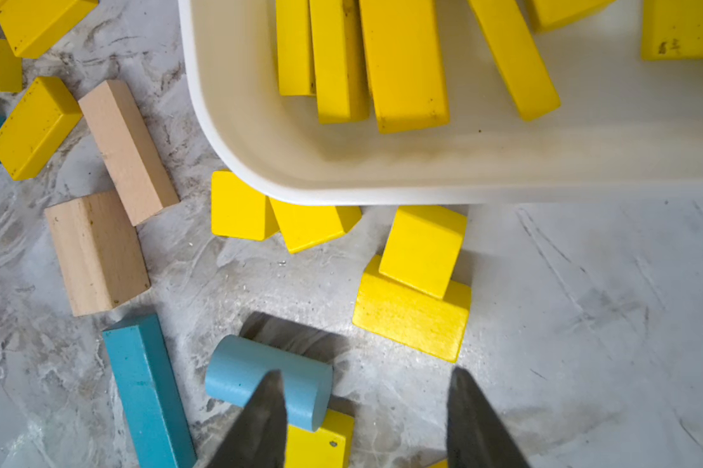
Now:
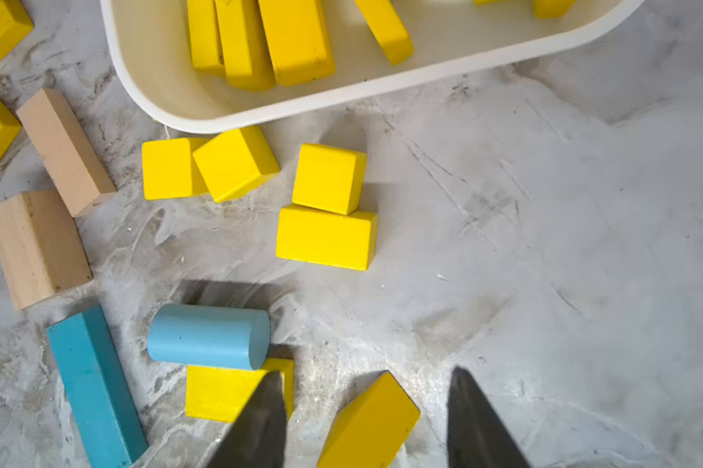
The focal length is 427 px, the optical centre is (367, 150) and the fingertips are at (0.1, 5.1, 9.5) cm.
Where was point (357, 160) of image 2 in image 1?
[459, 235]
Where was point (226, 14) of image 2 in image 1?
[322, 37]
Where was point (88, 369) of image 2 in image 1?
[142, 380]
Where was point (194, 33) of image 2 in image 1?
[282, 53]
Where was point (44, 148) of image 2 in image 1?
[106, 147]
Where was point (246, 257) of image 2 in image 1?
[313, 300]
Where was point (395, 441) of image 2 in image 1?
out of view
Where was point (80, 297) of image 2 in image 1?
[137, 302]
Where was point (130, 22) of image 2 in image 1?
[209, 44]
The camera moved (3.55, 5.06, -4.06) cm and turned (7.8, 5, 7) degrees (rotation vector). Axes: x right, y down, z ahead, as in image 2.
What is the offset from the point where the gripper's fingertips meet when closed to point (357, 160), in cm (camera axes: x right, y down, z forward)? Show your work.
Match in image 1: (459, 235)
Lens distortion: small
With the camera's turn undone = (459, 235) rotated by (-7.8, -5, -7) degrees = (437, 285)
Shift in y = 285 - 160 = 125 px
Pixels from centre = 285 - 150 = 135 px
Depth = (focal length * move down - pixels from centre * move ahead) / shift = (427 * 5.06 - 135 * (-4.06)) / 125 = (2160.62 - (-548.1)) / 125 = 2708.72 / 125 = 21.7 cm
Right of the camera = (x - centre x) * depth / focal length = (357 - 367) * 21.7 / 427 = -0.5 cm
Down from the camera = (y - centre y) * depth / focal length = (160 - 150) * 21.7 / 427 = 0.5 cm
Offset = (right, down, depth) - fingertips = (-0.5, 0.5, 21.7) - (0.1, 5.1, 9.5) = (-0.6, -4.6, 12.2) cm
Would closing now pinch that exact spot? no
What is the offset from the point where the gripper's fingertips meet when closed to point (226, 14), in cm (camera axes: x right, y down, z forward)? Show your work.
Match in image 1: (322, 37)
Lens distortion: small
With the camera's turn undone = (322, 37) rotated by (-7.8, -5, -7) degrees = (276, 105)
Shift in y = 105 - 14 = 91 px
Pixels from centre = 105 - 150 = -45 px
Depth = (focal length * move down - pixels from centre * move ahead) / shift = (427 * 5.06 - (-45) * (-4.06)) / 91 = (2160.62 - 182.7) / 91 = 1977.92 / 91 = 21.7 cm
Right of the camera: about -7.2 cm
Down from the camera: about -6.5 cm
Offset = (right, down, depth) - fingertips = (-7.2, -6.5, 21.7) - (0.1, 5.1, 9.5) = (-7.3, -11.6, 12.2) cm
Would closing now pinch that exact spot? no
